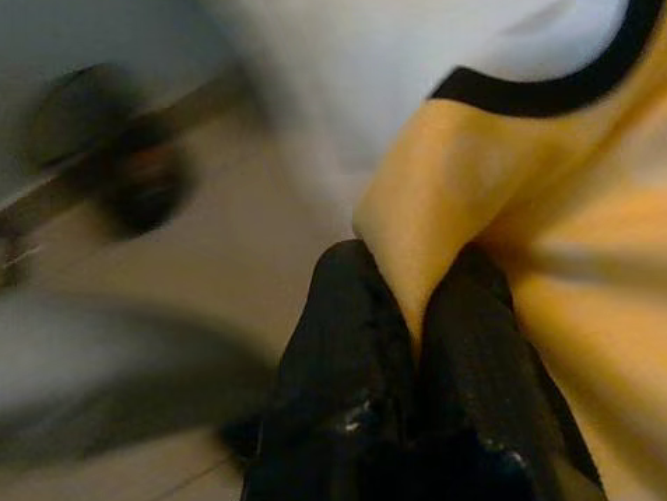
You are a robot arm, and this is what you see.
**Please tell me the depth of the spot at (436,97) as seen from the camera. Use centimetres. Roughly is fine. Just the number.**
8

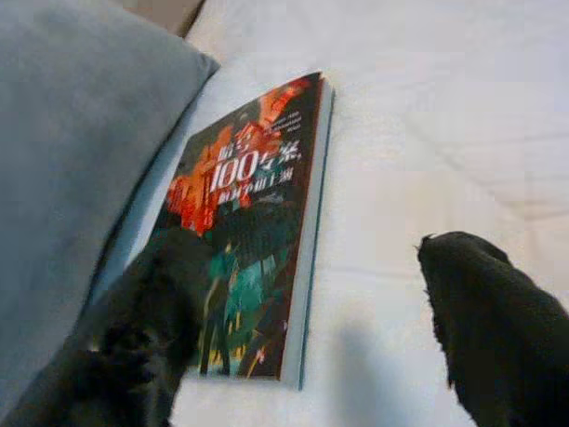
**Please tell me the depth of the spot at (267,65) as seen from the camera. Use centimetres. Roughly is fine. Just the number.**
36

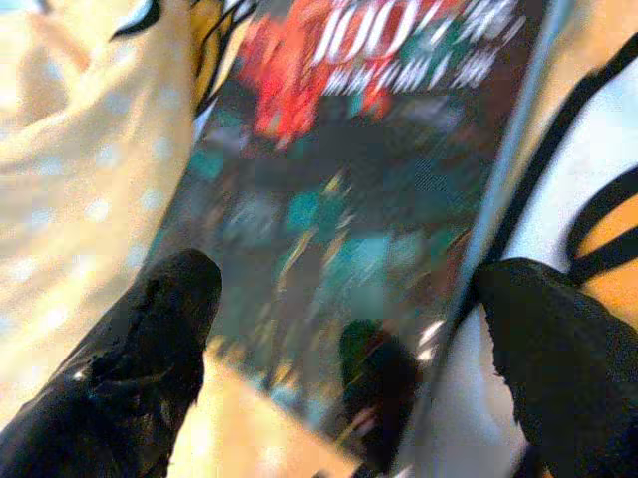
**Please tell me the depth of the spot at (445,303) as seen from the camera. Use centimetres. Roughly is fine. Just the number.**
11

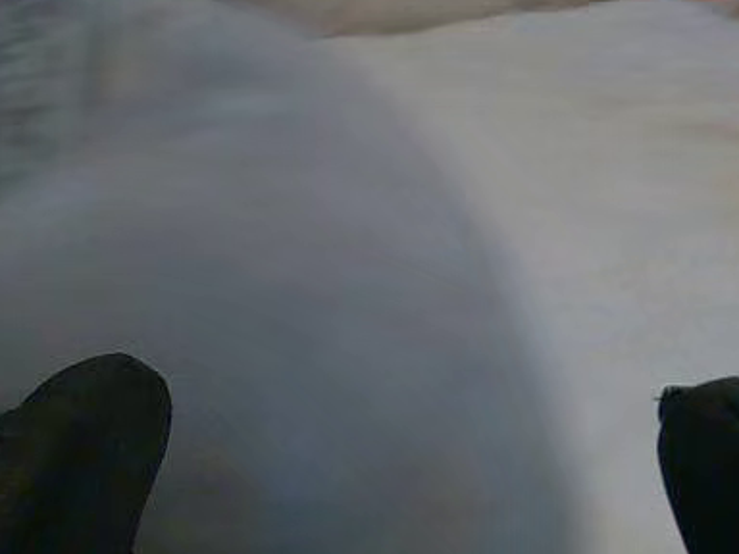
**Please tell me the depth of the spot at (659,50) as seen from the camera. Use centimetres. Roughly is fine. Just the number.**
90

